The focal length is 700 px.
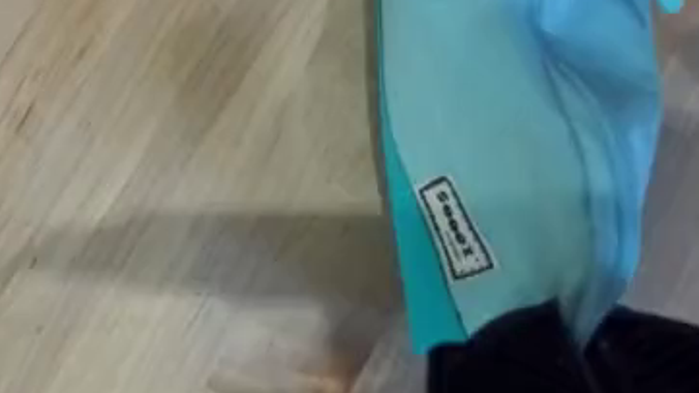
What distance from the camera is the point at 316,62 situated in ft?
0.890

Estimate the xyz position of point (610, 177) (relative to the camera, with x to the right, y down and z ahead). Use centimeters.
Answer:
(7.0, -0.5, 18.5)

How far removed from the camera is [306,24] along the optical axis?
0.273 metres

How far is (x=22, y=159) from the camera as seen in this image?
0.258 metres

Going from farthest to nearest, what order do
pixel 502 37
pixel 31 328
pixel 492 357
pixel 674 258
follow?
1. pixel 674 258
2. pixel 31 328
3. pixel 502 37
4. pixel 492 357

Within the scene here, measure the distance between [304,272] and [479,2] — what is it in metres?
0.112

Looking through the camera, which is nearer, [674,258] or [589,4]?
[589,4]

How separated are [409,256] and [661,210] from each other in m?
0.118

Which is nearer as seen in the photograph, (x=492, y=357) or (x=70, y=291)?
(x=492, y=357)

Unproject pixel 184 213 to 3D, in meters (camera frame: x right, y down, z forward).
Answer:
(-0.058, 0.007, 0.258)

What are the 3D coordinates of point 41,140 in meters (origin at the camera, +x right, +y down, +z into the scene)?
(-0.107, -0.019, 0.259)

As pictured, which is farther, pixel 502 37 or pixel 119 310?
pixel 119 310

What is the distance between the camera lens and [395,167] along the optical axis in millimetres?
227

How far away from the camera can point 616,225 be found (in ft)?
0.597

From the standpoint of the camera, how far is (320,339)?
254 mm

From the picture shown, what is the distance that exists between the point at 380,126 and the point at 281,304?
0.249 ft

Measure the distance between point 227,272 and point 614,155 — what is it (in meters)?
0.140

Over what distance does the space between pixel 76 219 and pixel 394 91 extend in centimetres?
12.1

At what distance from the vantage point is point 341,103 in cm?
27.0

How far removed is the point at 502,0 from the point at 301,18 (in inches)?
3.67

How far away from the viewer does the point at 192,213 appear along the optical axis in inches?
10.19

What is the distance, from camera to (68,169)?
0.258 meters

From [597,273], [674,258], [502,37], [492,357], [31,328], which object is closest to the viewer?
[492,357]
